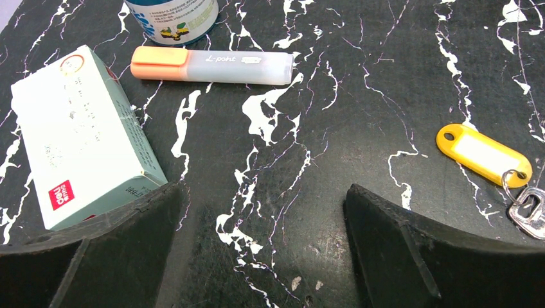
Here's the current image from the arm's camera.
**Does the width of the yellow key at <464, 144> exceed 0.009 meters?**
yes

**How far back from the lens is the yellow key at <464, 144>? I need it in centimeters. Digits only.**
15.5

